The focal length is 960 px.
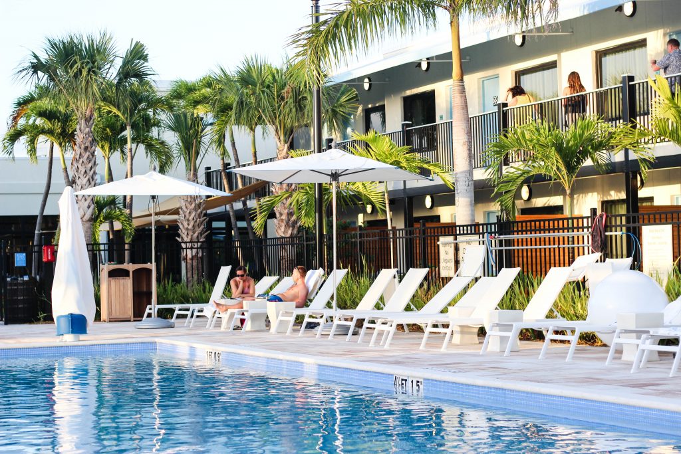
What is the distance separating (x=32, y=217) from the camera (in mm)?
34594

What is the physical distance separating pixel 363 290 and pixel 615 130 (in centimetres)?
482

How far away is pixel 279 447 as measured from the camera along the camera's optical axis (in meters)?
6.39

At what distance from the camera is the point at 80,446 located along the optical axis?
21.2ft

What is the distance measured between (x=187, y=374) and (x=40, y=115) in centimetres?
1936

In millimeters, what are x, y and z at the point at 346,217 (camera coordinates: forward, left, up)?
(28406, -187, 295)

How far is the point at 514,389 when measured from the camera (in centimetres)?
759

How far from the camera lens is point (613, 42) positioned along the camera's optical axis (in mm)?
19547

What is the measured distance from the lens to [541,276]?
14.1 m

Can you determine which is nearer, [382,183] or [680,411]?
[680,411]

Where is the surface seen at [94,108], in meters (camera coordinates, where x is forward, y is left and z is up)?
(19.98, 5.11, 2.48)

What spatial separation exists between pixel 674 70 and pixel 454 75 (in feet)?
14.6

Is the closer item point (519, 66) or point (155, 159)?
point (519, 66)

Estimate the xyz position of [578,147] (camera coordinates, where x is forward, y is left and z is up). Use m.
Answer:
(15.38, -3.82, 1.27)

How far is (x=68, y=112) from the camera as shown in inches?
1108

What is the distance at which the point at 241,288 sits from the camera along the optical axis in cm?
1565

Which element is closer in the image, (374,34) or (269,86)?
(374,34)

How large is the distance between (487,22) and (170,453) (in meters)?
15.5

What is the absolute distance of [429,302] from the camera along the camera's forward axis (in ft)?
39.6

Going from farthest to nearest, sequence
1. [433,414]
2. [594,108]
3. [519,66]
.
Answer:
[519,66] > [594,108] > [433,414]

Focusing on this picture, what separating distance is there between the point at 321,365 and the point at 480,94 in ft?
48.1

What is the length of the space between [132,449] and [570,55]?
1641 cm

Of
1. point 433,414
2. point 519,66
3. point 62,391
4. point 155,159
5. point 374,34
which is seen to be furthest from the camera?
point 155,159
